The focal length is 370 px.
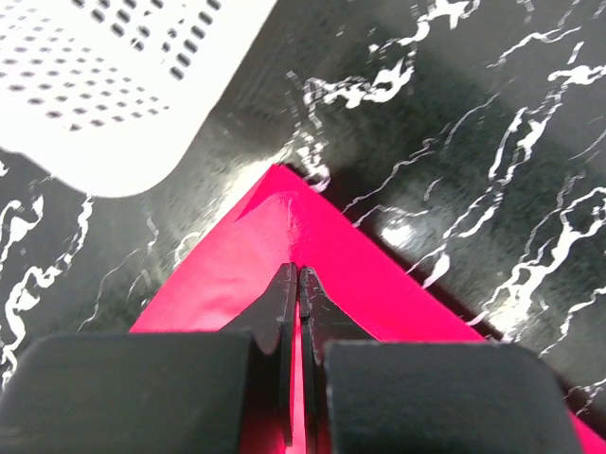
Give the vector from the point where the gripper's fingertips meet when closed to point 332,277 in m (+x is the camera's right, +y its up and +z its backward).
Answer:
(0.020, -0.010, -0.083)

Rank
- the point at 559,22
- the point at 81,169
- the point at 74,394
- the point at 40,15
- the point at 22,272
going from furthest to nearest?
the point at 22,272
the point at 40,15
the point at 559,22
the point at 81,169
the point at 74,394

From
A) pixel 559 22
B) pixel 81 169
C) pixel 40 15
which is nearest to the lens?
pixel 81 169

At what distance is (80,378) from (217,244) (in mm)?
230

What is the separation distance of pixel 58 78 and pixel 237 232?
12.9 centimetres

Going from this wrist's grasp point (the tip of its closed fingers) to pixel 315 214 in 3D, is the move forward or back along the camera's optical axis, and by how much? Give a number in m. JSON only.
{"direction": "forward", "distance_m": 0.089}

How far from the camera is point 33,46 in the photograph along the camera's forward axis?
0.195 m

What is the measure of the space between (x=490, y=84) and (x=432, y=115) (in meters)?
0.036

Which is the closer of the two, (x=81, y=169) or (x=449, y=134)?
(x=81, y=169)

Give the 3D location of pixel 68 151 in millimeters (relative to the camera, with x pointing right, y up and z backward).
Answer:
(-97, 33, -151)

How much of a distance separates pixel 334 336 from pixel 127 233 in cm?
24.0

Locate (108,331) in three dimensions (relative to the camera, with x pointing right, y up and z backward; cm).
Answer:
(-16.0, -8.3, -29.9)

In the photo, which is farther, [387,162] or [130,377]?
[387,162]

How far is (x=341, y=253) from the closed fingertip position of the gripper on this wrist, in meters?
0.089

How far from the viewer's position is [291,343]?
2.92 inches

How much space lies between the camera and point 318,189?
0.245 metres

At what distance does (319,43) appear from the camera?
0.225 m

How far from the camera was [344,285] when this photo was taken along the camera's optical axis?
0.234m

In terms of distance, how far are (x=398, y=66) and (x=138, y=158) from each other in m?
0.160

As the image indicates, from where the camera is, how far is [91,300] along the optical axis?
11.56 inches

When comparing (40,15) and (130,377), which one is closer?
(130,377)

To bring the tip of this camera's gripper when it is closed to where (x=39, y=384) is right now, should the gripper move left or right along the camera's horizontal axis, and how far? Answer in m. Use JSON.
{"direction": "left", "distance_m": 0.021}

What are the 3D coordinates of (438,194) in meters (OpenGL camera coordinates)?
(0.086, 0.023, -0.235)

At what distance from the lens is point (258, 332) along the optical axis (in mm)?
82

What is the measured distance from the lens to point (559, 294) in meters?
0.239

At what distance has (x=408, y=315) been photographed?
0.763ft

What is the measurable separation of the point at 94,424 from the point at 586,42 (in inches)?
10.84
